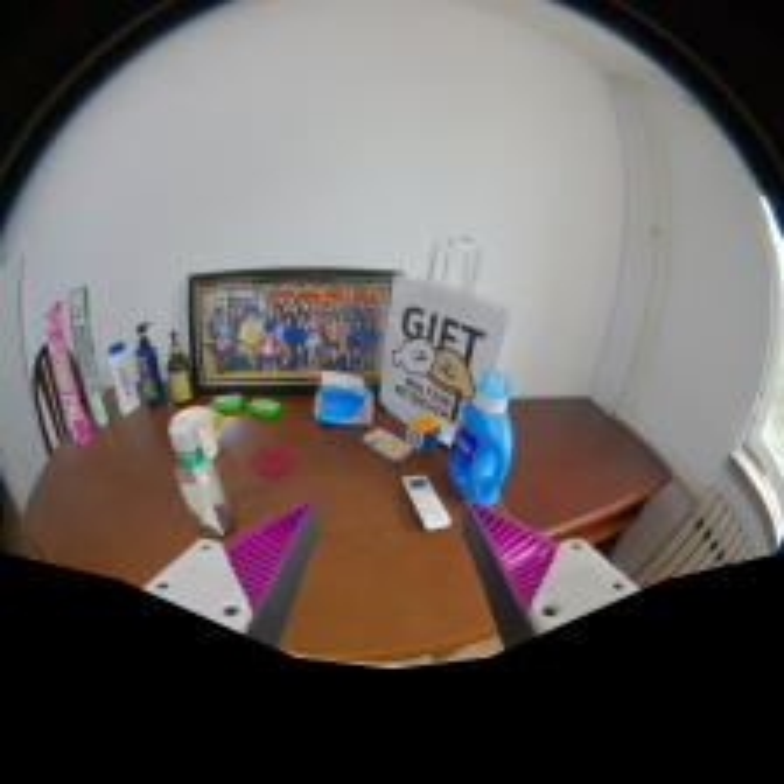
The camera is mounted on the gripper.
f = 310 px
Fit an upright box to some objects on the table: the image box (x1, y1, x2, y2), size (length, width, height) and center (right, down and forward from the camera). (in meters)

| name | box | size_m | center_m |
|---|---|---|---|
| clear plastic bottle | [168, 420, 231, 536] | [0.066, 0.056, 0.188] | [-0.277, 0.144, 0.368] |
| white remote control | [402, 476, 452, 528] | [0.131, 0.044, 0.023] | [0.058, 0.197, 0.517] |

